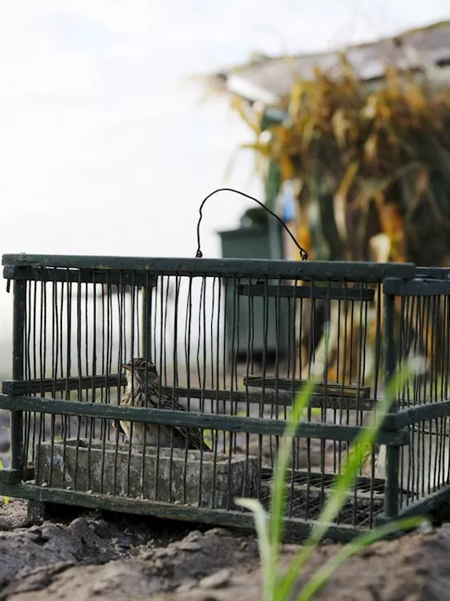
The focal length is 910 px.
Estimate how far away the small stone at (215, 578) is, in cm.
205.9
